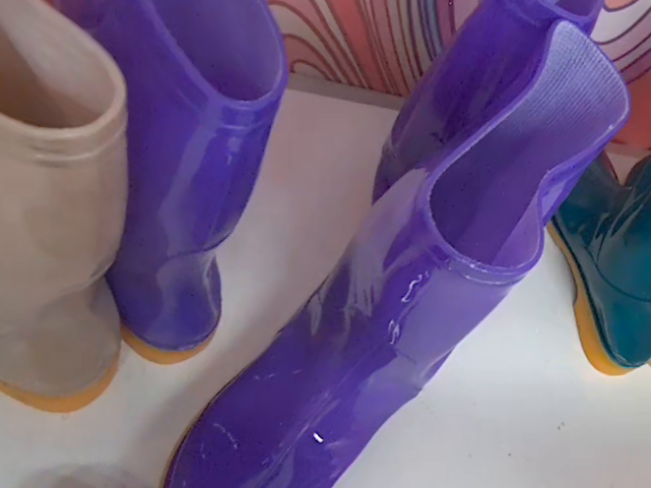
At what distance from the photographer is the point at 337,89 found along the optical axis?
2.182ft

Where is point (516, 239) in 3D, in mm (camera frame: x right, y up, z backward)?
(77, 2, -259)

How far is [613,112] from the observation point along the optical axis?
1.003ft

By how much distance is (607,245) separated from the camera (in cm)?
51.6

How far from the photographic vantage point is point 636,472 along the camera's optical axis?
1.649 feet

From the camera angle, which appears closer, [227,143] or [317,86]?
[227,143]

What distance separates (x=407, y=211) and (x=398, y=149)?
0.21 metres

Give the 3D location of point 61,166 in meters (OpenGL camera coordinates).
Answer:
(-0.077, 0.021, -0.241)

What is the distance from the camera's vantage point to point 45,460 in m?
0.43

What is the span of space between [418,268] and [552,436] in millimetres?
303

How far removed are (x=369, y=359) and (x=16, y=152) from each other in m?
0.20

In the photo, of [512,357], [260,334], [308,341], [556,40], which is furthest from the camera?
[512,357]

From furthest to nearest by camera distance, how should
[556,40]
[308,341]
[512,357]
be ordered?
[512,357] → [308,341] → [556,40]

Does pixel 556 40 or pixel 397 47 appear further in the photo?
pixel 397 47

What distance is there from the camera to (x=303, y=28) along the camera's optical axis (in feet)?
2.06

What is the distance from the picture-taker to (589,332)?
554mm

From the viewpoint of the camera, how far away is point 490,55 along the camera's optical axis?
0.36 meters

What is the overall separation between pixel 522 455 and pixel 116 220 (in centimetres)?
34.2

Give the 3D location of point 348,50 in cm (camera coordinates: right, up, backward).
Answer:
(2.8, 16.6, -64.3)

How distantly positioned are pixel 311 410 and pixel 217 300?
92 millimetres

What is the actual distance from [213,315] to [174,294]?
54mm

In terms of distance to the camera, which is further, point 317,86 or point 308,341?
point 317,86

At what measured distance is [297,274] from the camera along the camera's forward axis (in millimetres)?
534
